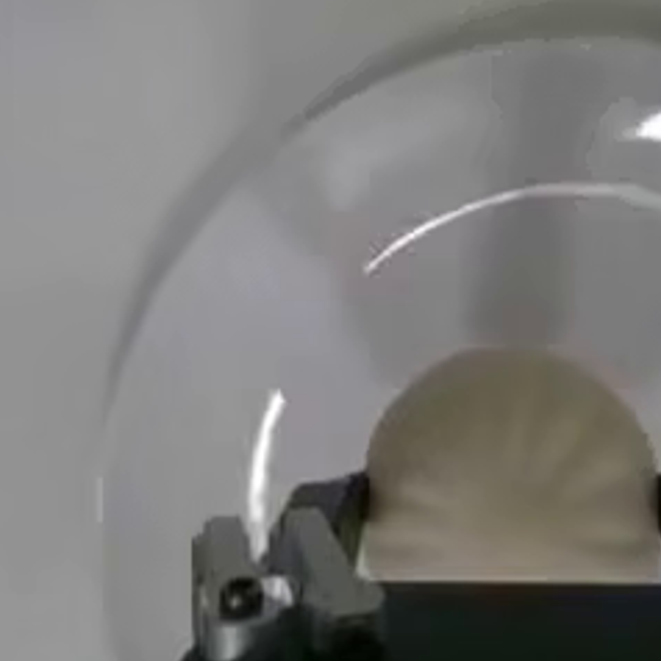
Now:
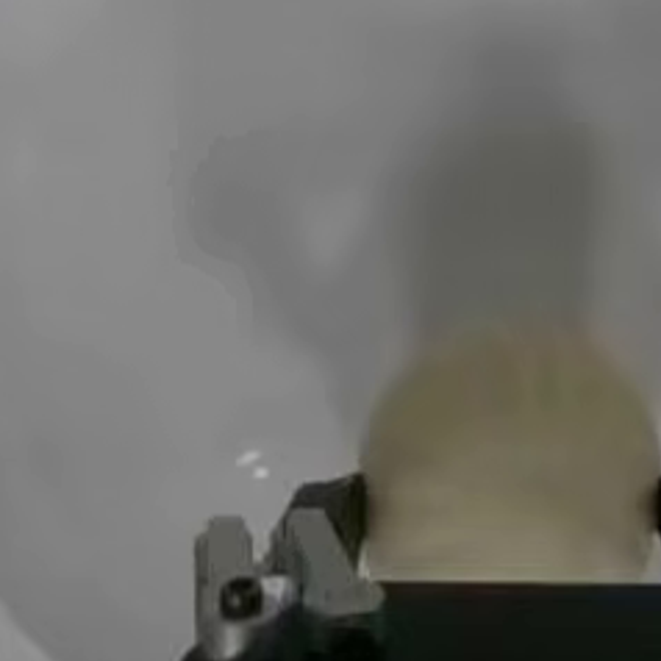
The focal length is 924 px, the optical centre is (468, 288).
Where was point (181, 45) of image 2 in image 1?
[363, 337]
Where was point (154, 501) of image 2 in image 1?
out of view
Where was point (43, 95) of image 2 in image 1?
[248, 373]
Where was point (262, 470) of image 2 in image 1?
out of view
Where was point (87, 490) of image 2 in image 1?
out of view
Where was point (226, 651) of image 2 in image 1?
on the gripper
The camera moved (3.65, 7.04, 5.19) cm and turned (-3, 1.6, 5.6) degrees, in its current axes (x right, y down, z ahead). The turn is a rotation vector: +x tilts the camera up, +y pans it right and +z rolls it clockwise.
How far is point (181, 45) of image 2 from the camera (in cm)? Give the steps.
Same point in image 1: (363, 337)
Lens distortion: small
Corrected for the turn = (363, 337) rotated by (3, -1.6, -5.6) degrees = (340, 300)
Parallax in y = 300 - 45 = 255 px
Pixels from centre = 300 - 288 = 12 px
Depth = (focal length * move down - pixels from centre * move ahead) / parallax = (924 * 7.04 - 12 * 5.19) / 255 = (6504.96 - 62.28) / 255 = 6442.68 / 255 = 25.3 cm
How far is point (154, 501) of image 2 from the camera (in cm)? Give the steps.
Same point in image 1: out of view, so can't triangulate
Depth by eye: about 26.2 cm
